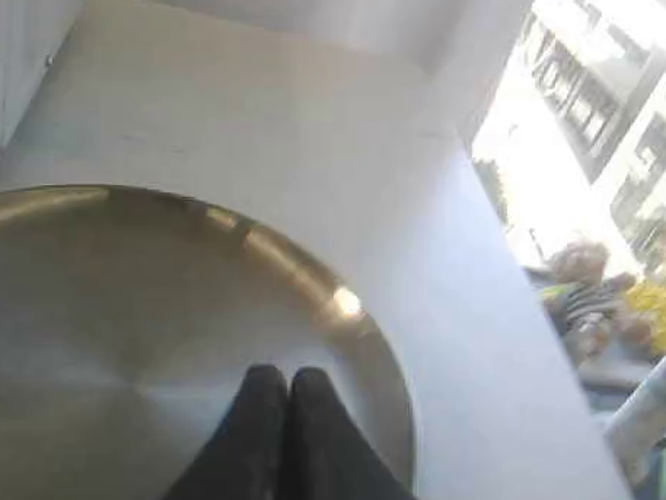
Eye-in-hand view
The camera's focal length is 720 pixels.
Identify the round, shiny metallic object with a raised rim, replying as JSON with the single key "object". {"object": "metal plate or tray"}
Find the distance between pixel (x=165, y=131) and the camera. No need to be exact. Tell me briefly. It's about 515 millimeters away.
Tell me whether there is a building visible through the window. Yes, part of a building can be seen outside.
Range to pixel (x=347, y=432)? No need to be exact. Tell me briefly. About 96 millimeters from the camera.
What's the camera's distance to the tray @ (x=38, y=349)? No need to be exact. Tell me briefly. I'd estimate 308 millimeters.
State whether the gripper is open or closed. The gripper is closed, or very nearly so.
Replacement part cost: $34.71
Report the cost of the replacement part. $34.71
